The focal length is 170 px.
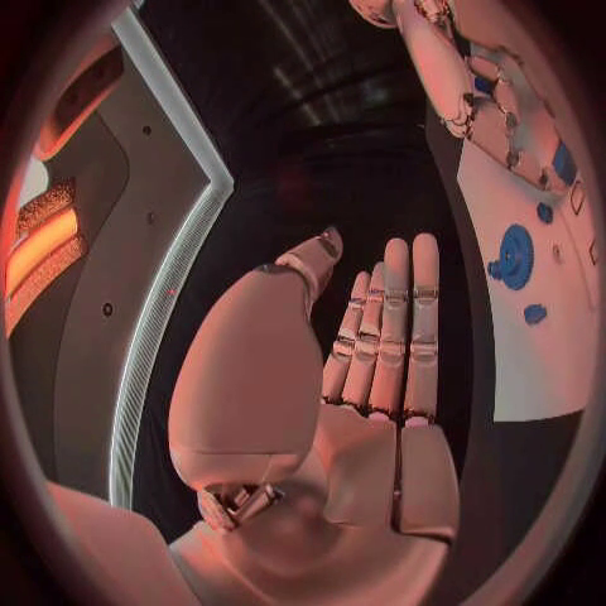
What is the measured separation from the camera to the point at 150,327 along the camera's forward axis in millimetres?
1025

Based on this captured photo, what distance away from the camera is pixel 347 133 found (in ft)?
3.413

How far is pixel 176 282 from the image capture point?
46.54 inches

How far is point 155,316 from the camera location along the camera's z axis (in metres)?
1.059

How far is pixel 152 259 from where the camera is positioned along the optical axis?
1056 mm
